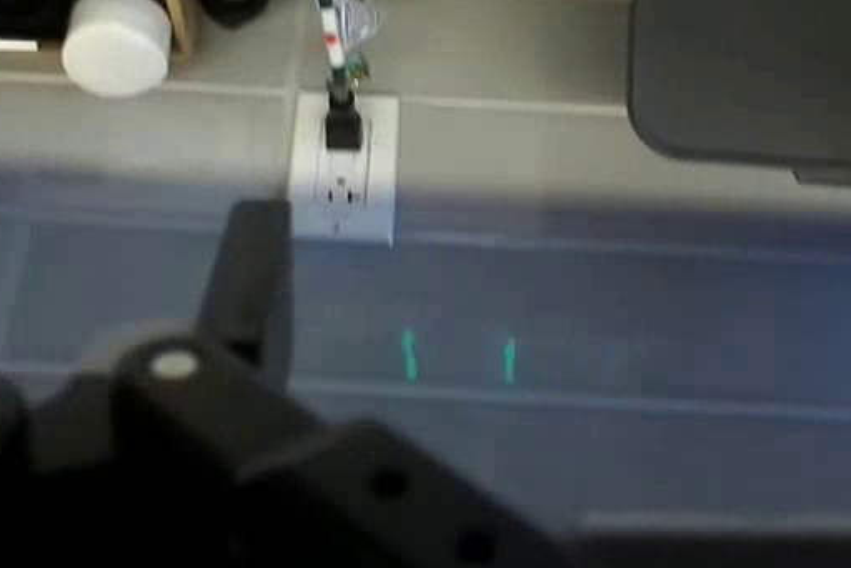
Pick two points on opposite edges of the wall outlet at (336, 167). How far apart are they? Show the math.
Physical span ≈ 6.8 cm
Edges: (290, 165), (396, 170)
Span in pixels = sqrt((396 - 290)^2 + (170 - 165)^2) = 106 px
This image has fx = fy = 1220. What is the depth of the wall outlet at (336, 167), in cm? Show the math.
Depth = focal length * physical span / span in pixels = 1220 * 6.8 / 106 = 78.3 cm
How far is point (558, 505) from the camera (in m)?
0.671
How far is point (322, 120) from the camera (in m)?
0.804
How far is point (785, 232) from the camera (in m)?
0.774
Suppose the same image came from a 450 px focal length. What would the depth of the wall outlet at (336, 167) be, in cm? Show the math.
Depth = focal length * physical span / span in pixels = 450 * 6.8 / 106 = 28.9 cm
